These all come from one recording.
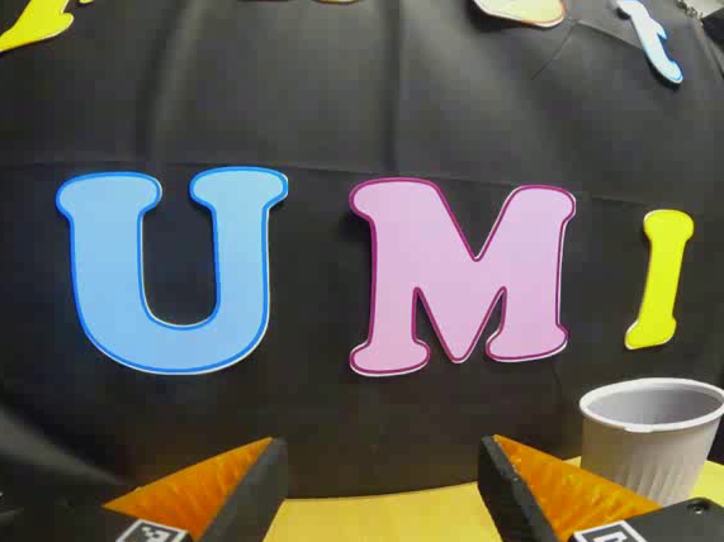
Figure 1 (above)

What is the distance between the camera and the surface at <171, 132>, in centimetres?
47.4

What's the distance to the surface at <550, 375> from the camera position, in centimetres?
57.2

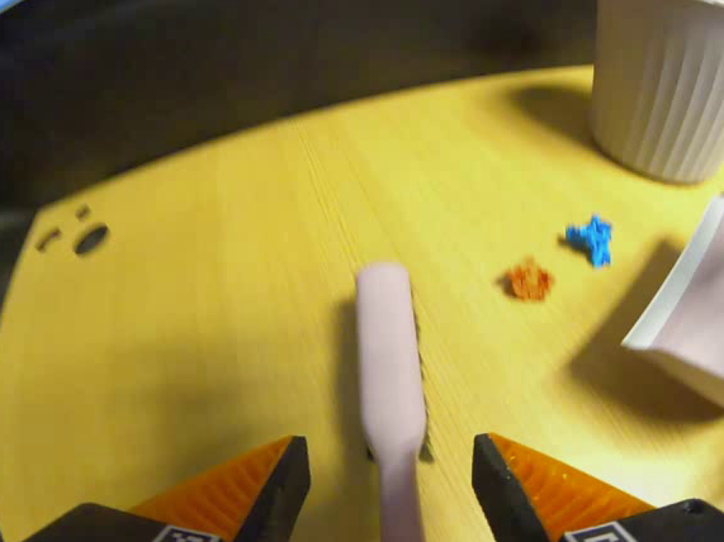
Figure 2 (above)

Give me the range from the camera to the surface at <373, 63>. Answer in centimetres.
39.6

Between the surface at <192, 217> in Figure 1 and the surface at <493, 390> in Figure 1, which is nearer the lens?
surface at <192, 217> in Figure 1

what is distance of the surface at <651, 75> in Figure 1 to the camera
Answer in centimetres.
55.5

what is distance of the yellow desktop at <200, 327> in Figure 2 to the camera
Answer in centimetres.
26.5

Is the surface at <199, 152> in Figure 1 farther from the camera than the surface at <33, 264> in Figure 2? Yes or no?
yes

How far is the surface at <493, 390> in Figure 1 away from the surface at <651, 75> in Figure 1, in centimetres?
73.9

